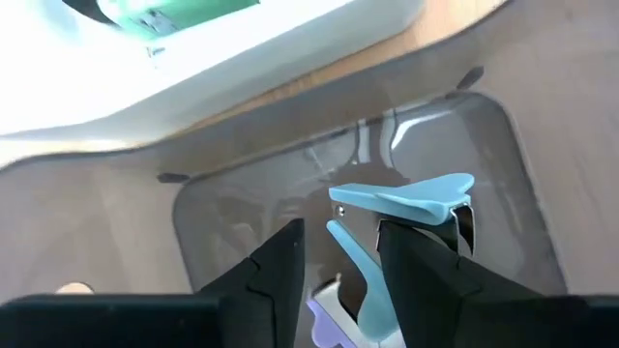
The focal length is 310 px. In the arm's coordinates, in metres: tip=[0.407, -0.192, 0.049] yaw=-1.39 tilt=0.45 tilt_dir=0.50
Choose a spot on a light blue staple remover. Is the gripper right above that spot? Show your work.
Light blue staple remover: at (430, 202)
Going straight down, the gripper lands at: (346, 220)
Gap right in the image ≈ 0.027 m
Gap up in the image ≈ 0.010 m
Image right, in the arm's axes = (cos(yaw), sin(yaw)) = (cos(-1.39), sin(-1.39)) = (0.180, -0.984)
Image up, in the arm's axes = (-sin(yaw), cos(yaw)) = (0.984, 0.180)
Move = gap right · image right + gap up · image up = 0.027 · (0.180, -0.984) + 0.010 · (0.984, 0.180) = (0.015, -0.025) m
Target = tip + move = (0.407, -0.192) + (0.015, -0.025) = (0.422, -0.217) m
Distance to move = √(0.015² + (-0.025)²) = 0.029 m
Lined up (within 0.02 m)? 0.029 ≥ 0.02, so no
